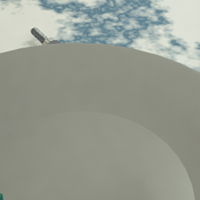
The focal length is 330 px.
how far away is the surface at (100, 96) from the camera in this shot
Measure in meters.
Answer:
Along the camera's viewing axis, the surface at (100, 96) is 0.202 m out.
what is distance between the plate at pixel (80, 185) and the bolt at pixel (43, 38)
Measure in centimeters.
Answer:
Measured point to point, the plate at pixel (80, 185) and the bolt at pixel (43, 38) are 12.7 cm apart.
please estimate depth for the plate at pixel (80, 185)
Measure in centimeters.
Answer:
Along the camera's viewing axis, the plate at pixel (80, 185) is 15.9 cm out.
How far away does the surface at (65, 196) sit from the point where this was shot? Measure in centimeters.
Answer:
The surface at (65, 196) lies at roughly 15.4 cm from the camera.
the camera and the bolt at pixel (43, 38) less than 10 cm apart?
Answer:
nope
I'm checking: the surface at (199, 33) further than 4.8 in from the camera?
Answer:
yep
